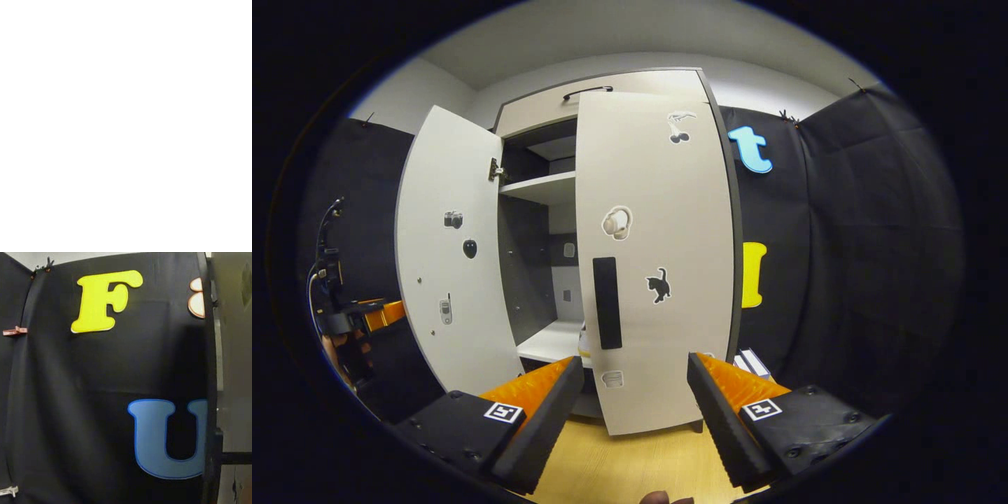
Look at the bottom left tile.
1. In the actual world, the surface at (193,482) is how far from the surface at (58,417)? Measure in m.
0.581 metres
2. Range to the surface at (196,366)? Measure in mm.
803 millimetres
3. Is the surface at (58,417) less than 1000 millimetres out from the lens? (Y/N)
Y
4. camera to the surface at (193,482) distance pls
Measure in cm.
73.7 centimetres
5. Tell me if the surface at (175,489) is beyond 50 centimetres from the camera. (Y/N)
Y
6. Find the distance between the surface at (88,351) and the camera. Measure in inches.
35.4 inches
